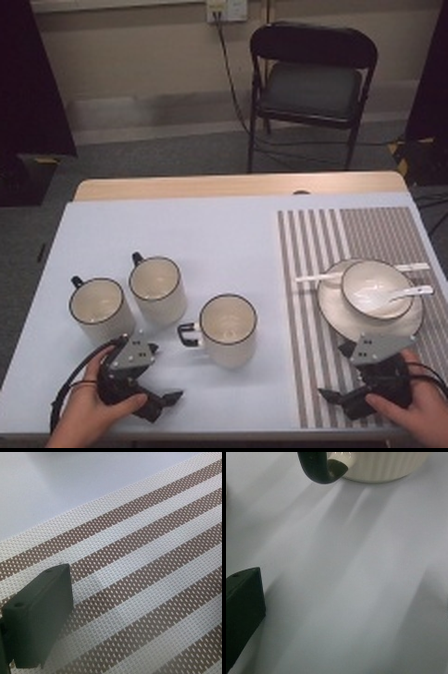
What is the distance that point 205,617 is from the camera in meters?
0.095

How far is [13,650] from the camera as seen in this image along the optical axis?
65 millimetres

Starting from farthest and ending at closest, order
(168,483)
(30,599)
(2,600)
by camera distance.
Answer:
(168,483)
(2,600)
(30,599)

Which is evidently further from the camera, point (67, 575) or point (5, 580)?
point (5, 580)

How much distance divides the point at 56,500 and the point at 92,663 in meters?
0.106

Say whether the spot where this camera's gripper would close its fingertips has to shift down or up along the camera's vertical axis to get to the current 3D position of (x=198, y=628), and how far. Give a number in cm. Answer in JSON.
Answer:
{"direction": "down", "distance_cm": 2.5}

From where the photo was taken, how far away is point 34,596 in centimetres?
6.8

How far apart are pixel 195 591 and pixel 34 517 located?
0.111 meters

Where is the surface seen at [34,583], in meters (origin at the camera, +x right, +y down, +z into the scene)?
(-0.027, 0.007, 0.076)

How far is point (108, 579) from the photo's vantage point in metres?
0.110

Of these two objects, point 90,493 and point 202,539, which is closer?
point 202,539

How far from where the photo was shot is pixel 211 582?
0.336ft

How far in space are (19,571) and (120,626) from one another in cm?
6.5

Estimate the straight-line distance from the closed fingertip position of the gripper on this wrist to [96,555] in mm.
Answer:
32

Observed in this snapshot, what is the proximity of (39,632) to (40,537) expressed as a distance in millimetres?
75

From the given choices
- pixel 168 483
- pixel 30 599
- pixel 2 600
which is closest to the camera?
pixel 30 599

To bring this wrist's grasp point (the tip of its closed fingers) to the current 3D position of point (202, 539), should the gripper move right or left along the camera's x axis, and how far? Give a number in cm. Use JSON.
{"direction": "right", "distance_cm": 3.4}

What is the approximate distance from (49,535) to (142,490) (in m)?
0.070

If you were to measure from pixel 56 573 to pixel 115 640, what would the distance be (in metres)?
0.042

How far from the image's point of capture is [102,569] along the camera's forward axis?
114 mm

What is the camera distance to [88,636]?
9.7cm

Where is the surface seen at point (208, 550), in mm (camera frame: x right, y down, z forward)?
(57, -7, 112)

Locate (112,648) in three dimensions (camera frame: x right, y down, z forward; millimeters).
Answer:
(1, 40, 94)

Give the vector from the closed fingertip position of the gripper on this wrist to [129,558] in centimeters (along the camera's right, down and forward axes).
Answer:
(-1.1, -0.9, 0.4)

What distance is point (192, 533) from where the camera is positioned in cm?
11.9

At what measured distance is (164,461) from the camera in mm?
153

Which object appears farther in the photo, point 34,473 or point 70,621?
point 34,473
